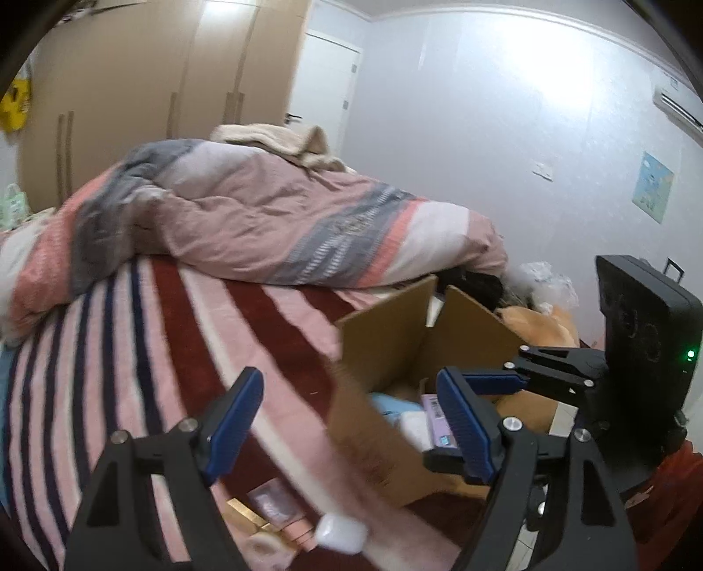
- Now find how far point column 123, row 334 is from the pink packet at column 272, row 503. In metres, please. Return JSON.
- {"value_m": 0.392}
- Give me the depth of the pink packet at column 272, row 503. In metres, please. Return JSON.
- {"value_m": 0.201}
- How far off is the striped blanket at column 131, row 351 from whoever took this picture, in metres? Return JSON.
- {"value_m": 0.332}
- Checking: how far is point column 187, row 307 from my camera right now, in metres? Return JSON.
- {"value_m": 0.456}
- For my depth test, please say which of the gold box at column 246, row 514 and point column 365, row 258 is the farther object. Return JSON.
- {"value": "point column 365, row 258"}
